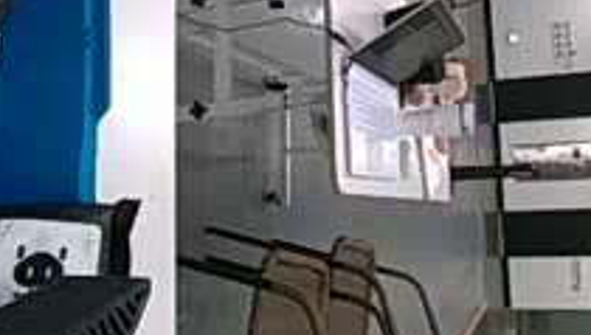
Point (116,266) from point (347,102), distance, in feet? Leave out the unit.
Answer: 2.9
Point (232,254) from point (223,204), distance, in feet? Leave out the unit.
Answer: 0.6
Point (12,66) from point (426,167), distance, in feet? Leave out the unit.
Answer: 5.1
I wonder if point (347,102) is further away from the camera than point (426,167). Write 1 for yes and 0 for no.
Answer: 0
